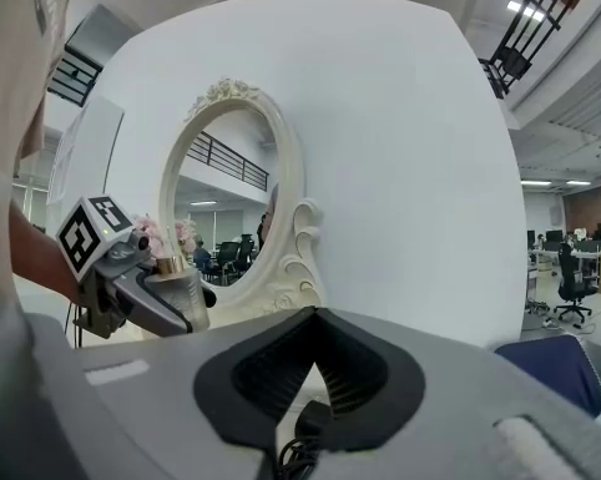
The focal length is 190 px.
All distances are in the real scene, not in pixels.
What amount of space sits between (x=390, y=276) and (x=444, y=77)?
0.593 metres

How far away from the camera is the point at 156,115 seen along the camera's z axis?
1.887 ft

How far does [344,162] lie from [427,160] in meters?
0.203

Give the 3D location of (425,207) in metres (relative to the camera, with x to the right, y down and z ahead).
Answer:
(0.285, -0.070, 0.371)

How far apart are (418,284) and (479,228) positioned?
20.7 centimetres

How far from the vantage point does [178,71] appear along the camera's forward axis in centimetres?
56.0

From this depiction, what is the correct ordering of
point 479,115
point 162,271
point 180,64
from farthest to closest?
point 180,64 > point 479,115 > point 162,271

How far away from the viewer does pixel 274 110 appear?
42.3cm

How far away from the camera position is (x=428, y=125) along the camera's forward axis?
1.182 feet

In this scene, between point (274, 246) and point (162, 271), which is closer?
point (162, 271)

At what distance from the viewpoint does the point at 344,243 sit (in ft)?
1.362

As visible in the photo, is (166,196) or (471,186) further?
(166,196)

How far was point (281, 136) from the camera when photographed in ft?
1.374

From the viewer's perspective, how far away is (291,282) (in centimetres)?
42.5

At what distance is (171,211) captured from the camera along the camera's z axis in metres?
0.607

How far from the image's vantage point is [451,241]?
35.8cm

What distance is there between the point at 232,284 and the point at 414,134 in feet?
1.961

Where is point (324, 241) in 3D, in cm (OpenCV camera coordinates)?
(5.5, 0.3, 42.4)

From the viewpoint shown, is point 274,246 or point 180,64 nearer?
point 274,246

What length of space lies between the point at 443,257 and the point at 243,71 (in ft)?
2.642

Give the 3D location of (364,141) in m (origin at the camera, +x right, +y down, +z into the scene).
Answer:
(0.153, -0.237, 0.400)

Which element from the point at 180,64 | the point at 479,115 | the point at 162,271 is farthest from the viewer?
the point at 180,64
